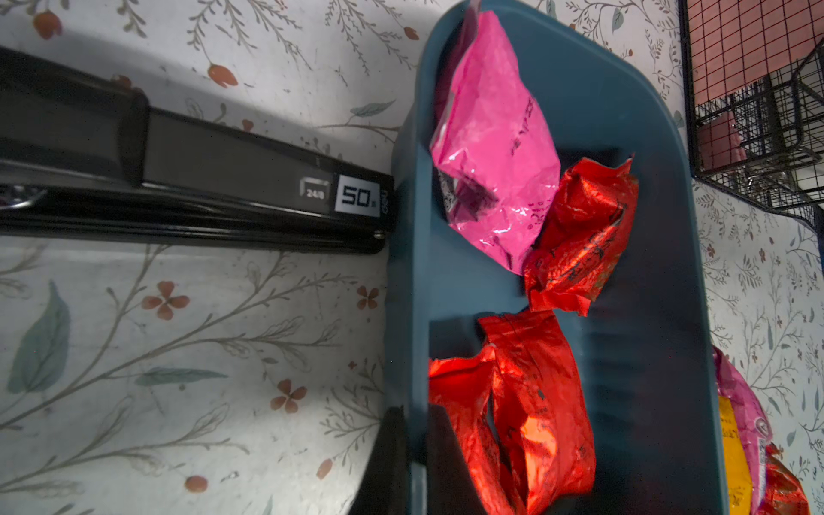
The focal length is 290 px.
[request] If the end effector wanted to touch the red tea bag at (588, 226), how should it shift along each of its own axes?
Options: 10 centimeters right; 3 centimeters down; 9 centimeters forward | 10 centimeters right; 3 centimeters up; 9 centimeters forward | 10 centimeters left; 3 centimeters up; 9 centimeters forward | 10 centimeters left; 3 centimeters down; 9 centimeters forward
[reply] 10 centimeters right; 3 centimeters up; 9 centimeters forward
[request] displacement to the pink tea bag at (496, 162), fingertip origin, gripper axes
Options: 3 centimeters left; 7 centimeters down; 4 centimeters forward | 3 centimeters right; 7 centimeters up; 4 centimeters forward | 3 centimeters left; 7 centimeters up; 4 centimeters forward | 3 centimeters right; 7 centimeters down; 4 centimeters forward
[reply] 3 centimeters right; 7 centimeters up; 4 centimeters forward
